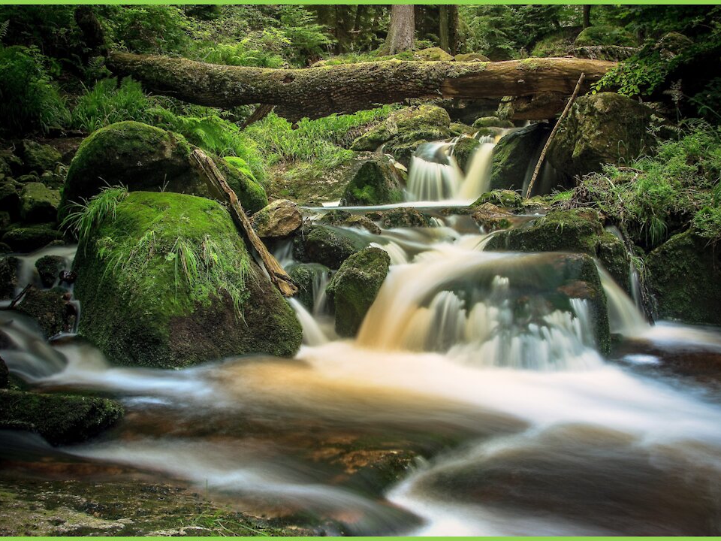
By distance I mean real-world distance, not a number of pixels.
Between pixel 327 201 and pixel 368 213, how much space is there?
2.87 m

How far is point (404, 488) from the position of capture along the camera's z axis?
3.03 metres

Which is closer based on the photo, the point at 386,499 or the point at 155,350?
the point at 386,499

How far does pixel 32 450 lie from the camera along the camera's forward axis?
3208 mm

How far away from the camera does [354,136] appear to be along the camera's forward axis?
14.8m

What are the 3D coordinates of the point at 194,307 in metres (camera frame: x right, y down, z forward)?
(-1.50, 0.34, 5.09)

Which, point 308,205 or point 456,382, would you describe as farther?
point 308,205

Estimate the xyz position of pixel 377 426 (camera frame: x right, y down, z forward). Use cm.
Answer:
(12, 108, 383)

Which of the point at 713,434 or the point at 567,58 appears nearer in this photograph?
the point at 713,434

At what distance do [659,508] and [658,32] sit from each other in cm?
1317

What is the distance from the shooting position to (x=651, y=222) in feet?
22.0

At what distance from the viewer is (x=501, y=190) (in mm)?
9341

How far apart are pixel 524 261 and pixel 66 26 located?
1004 cm

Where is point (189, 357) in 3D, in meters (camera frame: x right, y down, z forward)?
(-1.50, 0.76, 4.93)

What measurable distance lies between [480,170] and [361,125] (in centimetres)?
528

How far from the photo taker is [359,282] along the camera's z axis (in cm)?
606

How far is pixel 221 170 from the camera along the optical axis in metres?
8.22

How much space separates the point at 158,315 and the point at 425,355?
251cm

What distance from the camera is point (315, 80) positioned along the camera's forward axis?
9961 millimetres

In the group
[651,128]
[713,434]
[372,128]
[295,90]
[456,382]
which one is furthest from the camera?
[372,128]

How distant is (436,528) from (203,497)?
116 cm

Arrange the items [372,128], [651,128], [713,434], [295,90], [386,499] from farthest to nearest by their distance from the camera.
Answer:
1. [372,128]
2. [295,90]
3. [651,128]
4. [713,434]
5. [386,499]

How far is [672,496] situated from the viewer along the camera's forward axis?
2918mm
